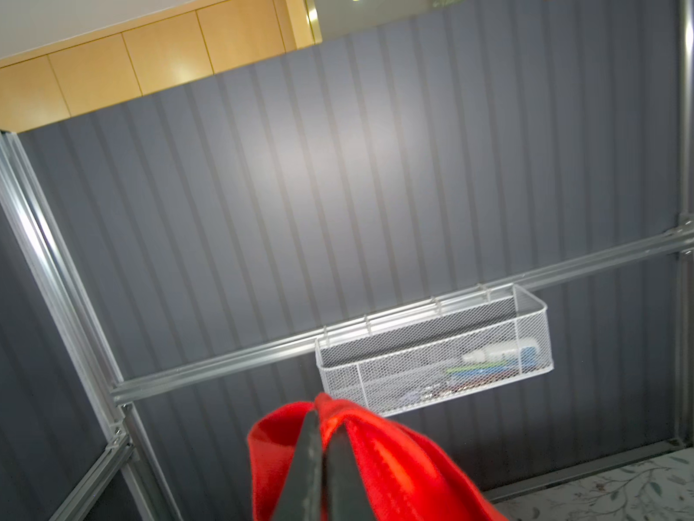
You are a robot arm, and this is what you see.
Of the point at (131, 502) and the point at (559, 448), which lies nearer to the camera?
Of the point at (131, 502) and the point at (559, 448), nearest the camera position is the point at (131, 502).
Of the point at (289, 492) and the point at (66, 170), which lies nearer to the camera?
Of the point at (289, 492) and the point at (66, 170), nearest the camera position is the point at (289, 492).
Of the point at (95, 202) and the point at (133, 402), which lies nearer to the camera?
Of the point at (95, 202) and the point at (133, 402), nearest the camera position is the point at (95, 202).
How far is the point at (51, 462) from where the picture was taken?
From the lens, the point at (51, 462) is about 42.3 cm away.
